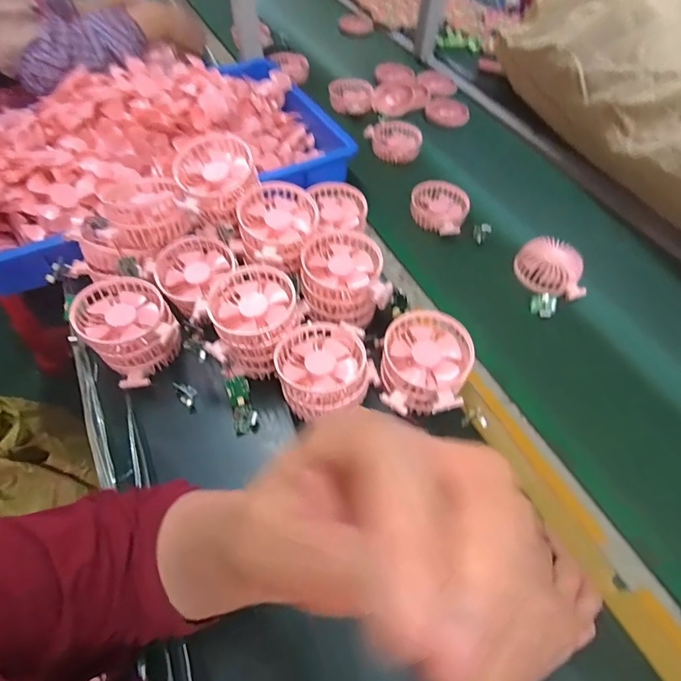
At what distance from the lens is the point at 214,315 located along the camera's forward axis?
0.43m

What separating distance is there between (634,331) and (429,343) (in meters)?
0.47

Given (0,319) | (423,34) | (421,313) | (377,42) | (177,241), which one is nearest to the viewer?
(421,313)

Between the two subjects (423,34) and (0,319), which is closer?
(423,34)

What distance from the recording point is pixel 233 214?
502 mm

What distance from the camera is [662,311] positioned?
672mm

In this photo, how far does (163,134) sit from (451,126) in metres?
0.58

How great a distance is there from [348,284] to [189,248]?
0.22 m

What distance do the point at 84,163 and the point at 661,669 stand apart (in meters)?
0.81

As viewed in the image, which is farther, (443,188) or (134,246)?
(443,188)

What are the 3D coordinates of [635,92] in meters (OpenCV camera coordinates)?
(0.479, -0.403, 0.664)

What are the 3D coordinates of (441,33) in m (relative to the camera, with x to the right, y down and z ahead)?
(0.263, -0.795, 1.060)

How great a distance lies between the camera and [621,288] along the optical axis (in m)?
0.71

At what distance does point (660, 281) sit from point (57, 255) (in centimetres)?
90.6

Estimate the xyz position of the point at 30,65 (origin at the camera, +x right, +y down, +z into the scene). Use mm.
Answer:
(-542, -480, 713)

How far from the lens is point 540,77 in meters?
0.79

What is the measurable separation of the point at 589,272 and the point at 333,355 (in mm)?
564

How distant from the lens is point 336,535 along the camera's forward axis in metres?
0.41

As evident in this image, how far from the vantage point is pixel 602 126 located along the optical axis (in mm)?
708

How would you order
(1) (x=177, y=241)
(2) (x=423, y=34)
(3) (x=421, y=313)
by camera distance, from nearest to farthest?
(3) (x=421, y=313) < (1) (x=177, y=241) < (2) (x=423, y=34)

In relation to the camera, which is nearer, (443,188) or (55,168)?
(55,168)

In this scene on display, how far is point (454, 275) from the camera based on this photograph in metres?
0.87

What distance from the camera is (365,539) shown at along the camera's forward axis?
1.328 feet
